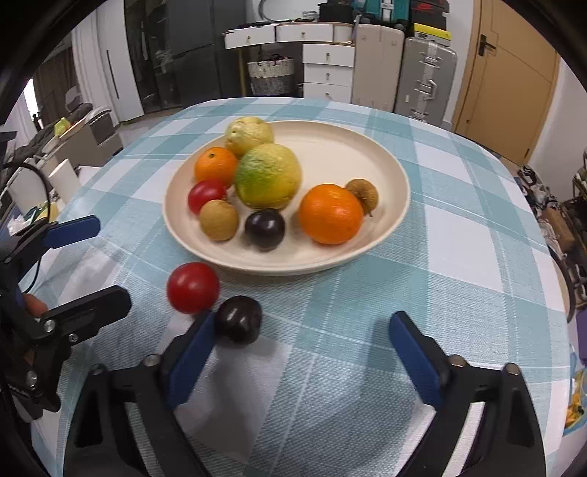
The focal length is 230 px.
The large green-yellow citrus at pixel <268, 176> appears at a camera distance of 14 centimetres.
A string stretched from the dark glossy plum at pixel <239, 319> to the teal-and-white checked cloth at pixel <459, 235> would measure 19 centimetres.
Comparing the red round tomato at pixel <193, 287> with the small brown fruit at pixel <363, 193>, the object at greater depth is the small brown fruit.
The z-distance from the camera to the pale yellow bumpy fruit at pixel <250, 134> is 18 centimetres.
The distance between the lens and the dark purple plum at pixel <265, 229> is 14 centimetres.
